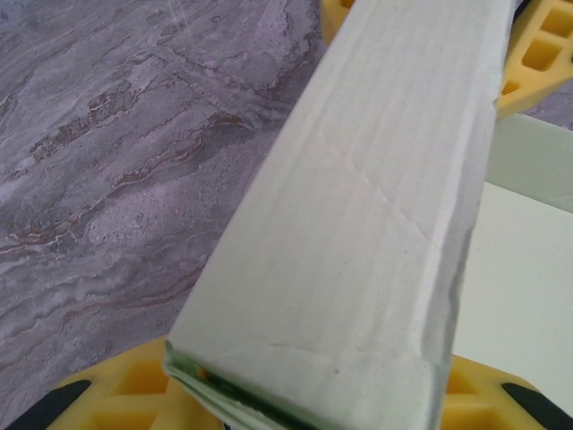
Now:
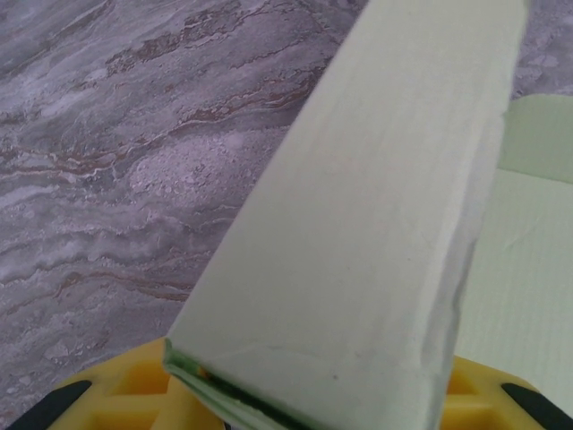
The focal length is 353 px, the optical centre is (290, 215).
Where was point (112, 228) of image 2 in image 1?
[87, 274]
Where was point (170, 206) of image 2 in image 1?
[127, 247]
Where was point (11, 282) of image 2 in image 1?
[18, 334]
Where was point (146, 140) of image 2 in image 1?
[90, 205]
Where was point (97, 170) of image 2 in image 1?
[57, 237]
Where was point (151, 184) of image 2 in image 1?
[107, 236]
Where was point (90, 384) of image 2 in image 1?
on the gripper
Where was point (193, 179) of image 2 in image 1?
[138, 224]
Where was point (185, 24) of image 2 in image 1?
[90, 108]
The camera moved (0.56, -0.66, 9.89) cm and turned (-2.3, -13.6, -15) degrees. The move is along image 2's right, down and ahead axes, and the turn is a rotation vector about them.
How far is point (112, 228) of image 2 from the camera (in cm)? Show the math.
In image 1: (87, 274)
Lens distortion: small
Corrected for the turn = (87, 274) rotated by (2.3, 13.6, 15) degrees = (181, 216)
Shift in x = 181 - 112 = 69 px
Pixels from centre = 181 - 290 = -109 px
Depth = (focal length * move right - pixels from centre * move ahead) / shift = (353 * 0.56 - (-109) * 9.89) / 69 = (197.68 - (-1078.01)) / 69 = 1275.69 / 69 = 18.5 cm
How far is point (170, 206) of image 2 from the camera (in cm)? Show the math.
In image 1: (127, 247)
Lens distortion: small
Corrected for the turn = (127, 247) rotated by (2.3, 13.6, 15) degrees = (219, 201)
Shift in x = 219 - 170 = 49 px
Pixels from centre = 219 - 290 = -71 px
Depth = (focal length * move right - pixels from centre * move ahead) / shift = (353 * 0.56 - (-71) * 9.89) / 49 = (197.68 - (-702.19)) / 49 = 899.87 / 49 = 18.4 cm
